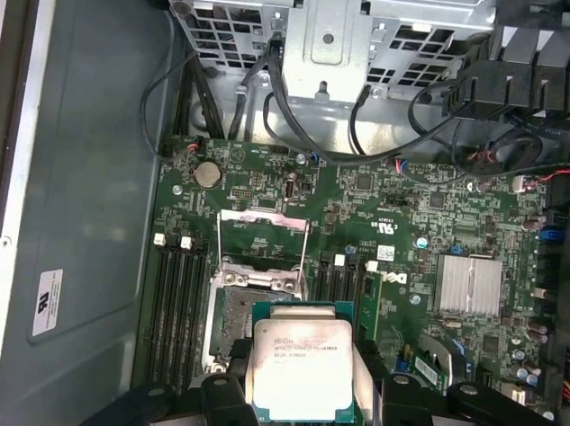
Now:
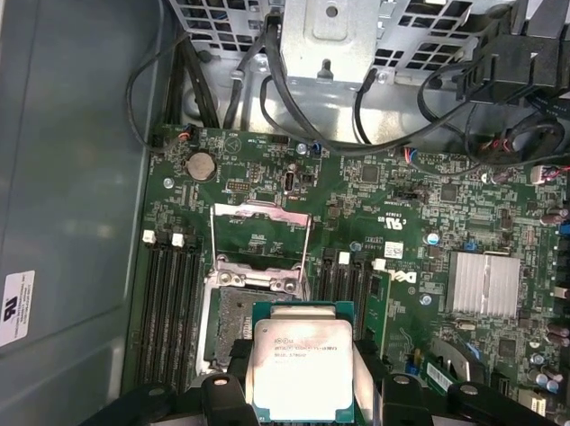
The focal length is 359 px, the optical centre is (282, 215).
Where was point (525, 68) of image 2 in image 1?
[501, 90]
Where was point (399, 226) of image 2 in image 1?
[391, 231]
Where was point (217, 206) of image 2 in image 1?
[223, 211]
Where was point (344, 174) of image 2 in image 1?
[340, 183]
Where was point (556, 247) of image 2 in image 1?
[536, 251]
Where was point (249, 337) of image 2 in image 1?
[251, 335]
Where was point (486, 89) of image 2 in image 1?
[468, 107]
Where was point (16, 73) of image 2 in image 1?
[55, 98]
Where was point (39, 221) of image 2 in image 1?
[67, 225]
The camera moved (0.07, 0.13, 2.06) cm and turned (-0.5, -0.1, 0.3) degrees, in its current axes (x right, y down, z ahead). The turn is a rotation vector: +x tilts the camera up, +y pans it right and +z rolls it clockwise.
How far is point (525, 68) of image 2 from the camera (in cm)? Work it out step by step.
Match in image 1: (501, 90)
Lens distortion: small
Corrected for the turn = (501, 90) rotated by (0.5, 0.1, -0.3) degrees = (502, 85)
Shift in x = 502 - 525 = -23 px
Pixels from centre = 502 - 282 = 220 px
Depth = (focal length · move right - pixels from centre · move ahead) / shift = (359 · 0.07 - 220 · 2.06) / (-23) = (25.13 - 453.2) / (-23) = -428.07 / (-23) = 18.6 cm
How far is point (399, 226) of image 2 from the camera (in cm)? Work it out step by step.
Match in image 1: (391, 231)
Lens distortion: small
Corrected for the turn = (391, 231) rotated by (0.5, 0.1, -0.3) degrees = (392, 227)
Shift in x = 392 - 399 = -7 px, too small to triangulate
Depth ≈ 25.8 cm
